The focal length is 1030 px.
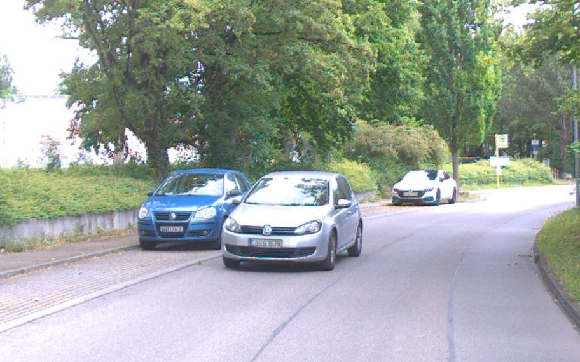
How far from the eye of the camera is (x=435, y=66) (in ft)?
152

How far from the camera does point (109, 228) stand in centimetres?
2249

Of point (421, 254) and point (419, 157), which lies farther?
point (419, 157)

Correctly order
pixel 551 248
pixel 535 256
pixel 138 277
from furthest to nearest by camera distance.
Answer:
pixel 535 256, pixel 551 248, pixel 138 277

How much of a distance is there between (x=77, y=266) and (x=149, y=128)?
1262 cm

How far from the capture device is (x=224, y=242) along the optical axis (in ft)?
63.7

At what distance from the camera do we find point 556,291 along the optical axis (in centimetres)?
1340

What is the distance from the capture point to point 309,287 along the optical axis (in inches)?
545

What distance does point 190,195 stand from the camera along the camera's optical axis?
19776 millimetres

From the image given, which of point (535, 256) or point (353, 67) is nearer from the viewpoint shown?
point (535, 256)

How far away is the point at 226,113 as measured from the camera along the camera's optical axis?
30625 mm

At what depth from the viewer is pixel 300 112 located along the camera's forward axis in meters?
42.2

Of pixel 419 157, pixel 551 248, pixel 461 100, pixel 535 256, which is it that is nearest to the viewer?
pixel 551 248

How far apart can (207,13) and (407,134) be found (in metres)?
28.3

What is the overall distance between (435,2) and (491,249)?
30.2m

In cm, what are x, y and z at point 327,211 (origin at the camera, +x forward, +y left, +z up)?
(1644, -60, -47)

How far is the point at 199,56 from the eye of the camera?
2798 centimetres

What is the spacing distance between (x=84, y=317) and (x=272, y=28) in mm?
18745

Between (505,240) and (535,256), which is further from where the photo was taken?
(505,240)

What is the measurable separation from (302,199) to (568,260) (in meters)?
5.37

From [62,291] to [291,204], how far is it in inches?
195

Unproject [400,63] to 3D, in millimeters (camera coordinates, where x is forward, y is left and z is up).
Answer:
(36718, -3975, 4012)

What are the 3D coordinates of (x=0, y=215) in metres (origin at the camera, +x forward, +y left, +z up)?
(18.19, 4.99, -0.57)
